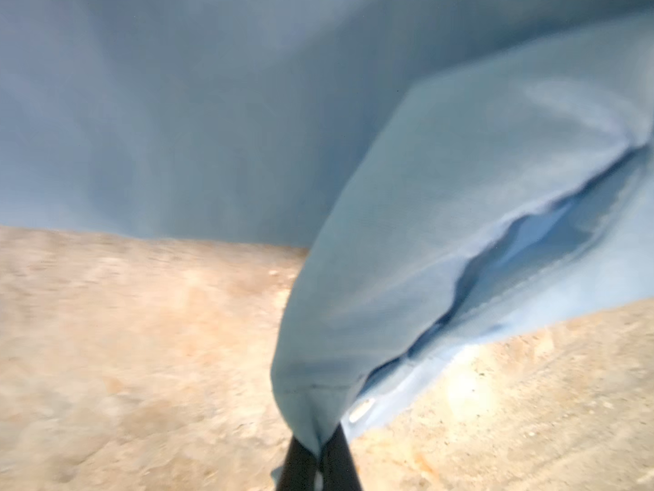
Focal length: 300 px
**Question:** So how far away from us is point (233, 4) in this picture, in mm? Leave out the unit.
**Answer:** 93

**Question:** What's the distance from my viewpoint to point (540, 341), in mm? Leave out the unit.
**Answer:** 153

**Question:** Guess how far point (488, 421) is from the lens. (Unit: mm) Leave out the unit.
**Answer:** 171

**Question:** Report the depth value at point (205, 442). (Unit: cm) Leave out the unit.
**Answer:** 16.9

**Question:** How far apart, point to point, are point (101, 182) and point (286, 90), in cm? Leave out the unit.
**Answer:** 7.8

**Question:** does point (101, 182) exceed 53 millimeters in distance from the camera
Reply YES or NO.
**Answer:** YES.

